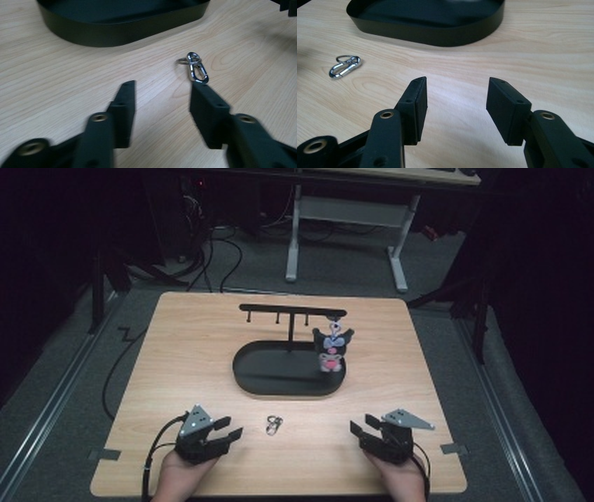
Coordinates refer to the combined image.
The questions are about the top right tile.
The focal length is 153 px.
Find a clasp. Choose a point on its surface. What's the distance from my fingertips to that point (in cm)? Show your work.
Where the fingertips would meet: at (457, 95), depth ≈ 11.2 cm
Clasp: at (344, 66), depth ≈ 22.8 cm
Ahead = object depth - fingertip depth = 22.8 - 11.2 = 11.6 cm
Right of the fingertips ≈ -16.1 cm
Down from the fingertips ≈ -3.6 cm
Total distance = √(ahead² + right² + down²) = √(11.6² + (-16.1)² + (-3.6)²) = 20.2 cm
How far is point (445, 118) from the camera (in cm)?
15.2
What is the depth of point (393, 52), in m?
0.228
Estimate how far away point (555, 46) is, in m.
0.180
